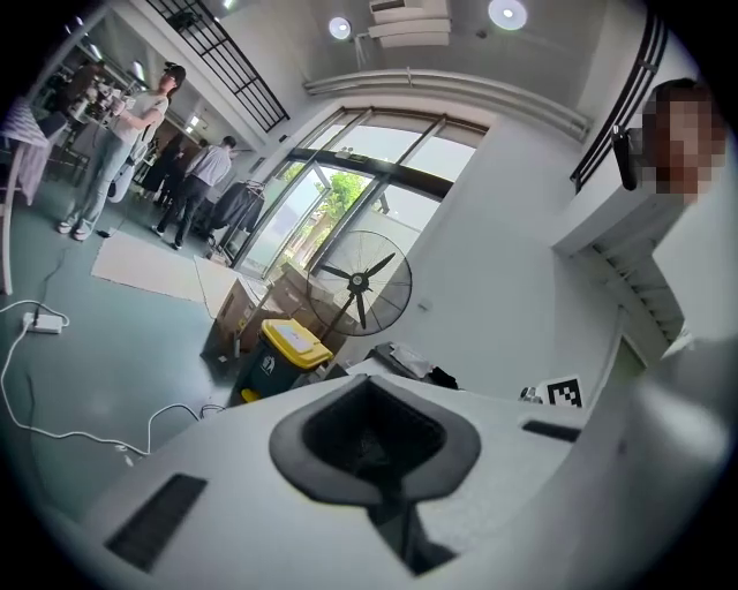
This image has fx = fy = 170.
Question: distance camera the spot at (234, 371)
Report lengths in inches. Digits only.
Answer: 40.5

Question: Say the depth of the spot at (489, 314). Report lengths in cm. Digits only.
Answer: 126.0

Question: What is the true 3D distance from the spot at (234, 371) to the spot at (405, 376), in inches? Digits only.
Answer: 47.8

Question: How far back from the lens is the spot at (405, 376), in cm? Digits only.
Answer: 63.5

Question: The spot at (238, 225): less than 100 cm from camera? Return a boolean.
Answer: false

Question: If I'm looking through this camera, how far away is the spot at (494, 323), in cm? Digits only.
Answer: 123.2

